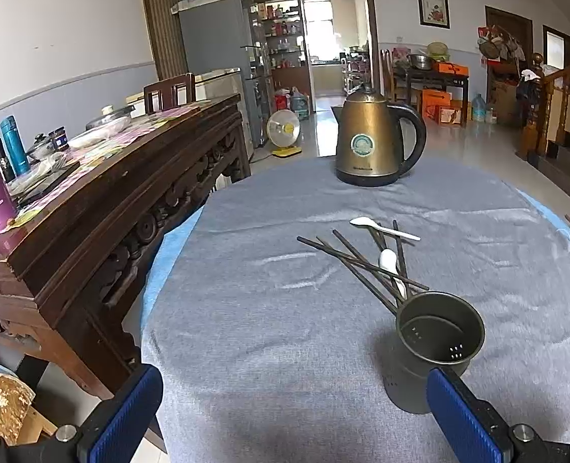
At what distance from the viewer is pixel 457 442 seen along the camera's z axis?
71 millimetres

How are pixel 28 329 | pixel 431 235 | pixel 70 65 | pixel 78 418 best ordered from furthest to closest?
pixel 70 65, pixel 78 418, pixel 431 235, pixel 28 329

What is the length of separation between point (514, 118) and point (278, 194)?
188.79 inches

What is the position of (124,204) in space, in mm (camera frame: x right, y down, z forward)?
(-264, -52, 462)

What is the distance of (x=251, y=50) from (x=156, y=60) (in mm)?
1056

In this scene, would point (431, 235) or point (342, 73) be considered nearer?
point (431, 235)

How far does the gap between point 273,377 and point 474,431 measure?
0.279m

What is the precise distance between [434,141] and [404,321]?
10.877 ft

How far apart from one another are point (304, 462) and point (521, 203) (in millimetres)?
708

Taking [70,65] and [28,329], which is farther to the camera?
[70,65]

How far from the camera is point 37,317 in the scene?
280 millimetres

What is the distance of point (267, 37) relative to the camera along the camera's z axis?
403.8 cm

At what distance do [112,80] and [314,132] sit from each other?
2.357 metres

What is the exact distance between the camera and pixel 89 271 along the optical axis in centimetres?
37.0

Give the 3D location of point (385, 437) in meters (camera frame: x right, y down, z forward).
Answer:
(0.096, 0.191, 0.234)

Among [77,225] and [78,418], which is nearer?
[77,225]

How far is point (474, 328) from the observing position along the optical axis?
22.4 cm

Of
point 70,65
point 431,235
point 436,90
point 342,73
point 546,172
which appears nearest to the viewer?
point 431,235

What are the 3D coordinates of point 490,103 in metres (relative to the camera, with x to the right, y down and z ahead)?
(3.234, -2.206, 3.886)

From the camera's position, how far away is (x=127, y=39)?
1781 mm

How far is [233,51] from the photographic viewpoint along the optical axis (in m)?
2.641

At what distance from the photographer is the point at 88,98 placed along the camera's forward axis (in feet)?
4.839

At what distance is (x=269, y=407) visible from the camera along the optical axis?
11.06 inches
